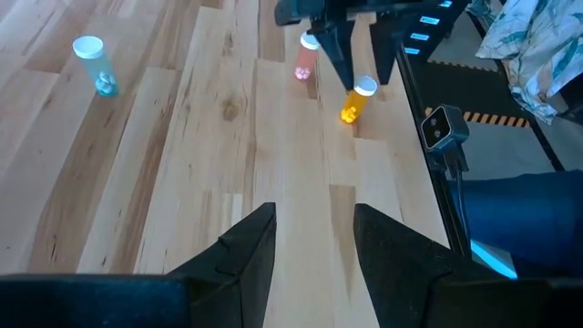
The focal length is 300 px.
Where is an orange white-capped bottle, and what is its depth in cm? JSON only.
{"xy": [363, 91], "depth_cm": 33.7}
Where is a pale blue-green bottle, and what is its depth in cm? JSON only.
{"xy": [87, 45], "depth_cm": 29.0}
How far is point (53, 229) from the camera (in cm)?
25.8
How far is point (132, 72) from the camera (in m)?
0.36
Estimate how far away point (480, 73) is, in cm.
201.6
